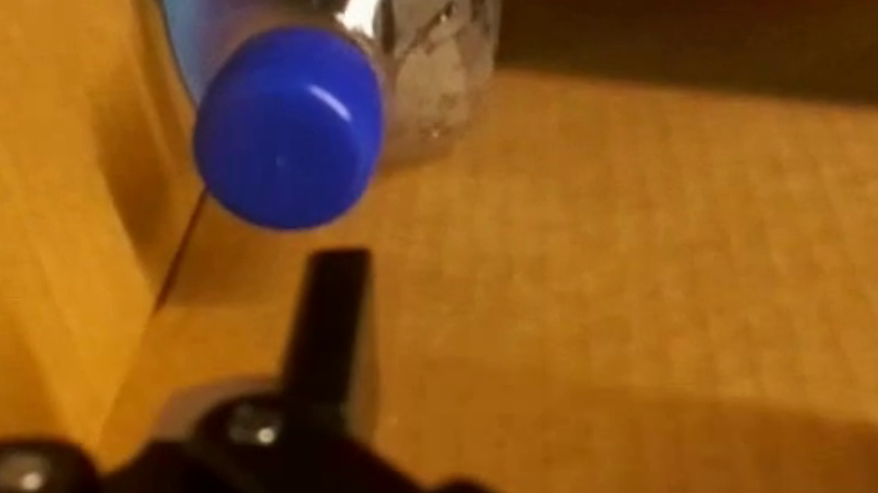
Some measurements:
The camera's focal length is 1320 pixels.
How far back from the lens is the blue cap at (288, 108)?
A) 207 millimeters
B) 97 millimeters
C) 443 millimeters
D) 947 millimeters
A) 207 millimeters
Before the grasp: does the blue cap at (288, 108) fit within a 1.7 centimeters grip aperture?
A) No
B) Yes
A) No
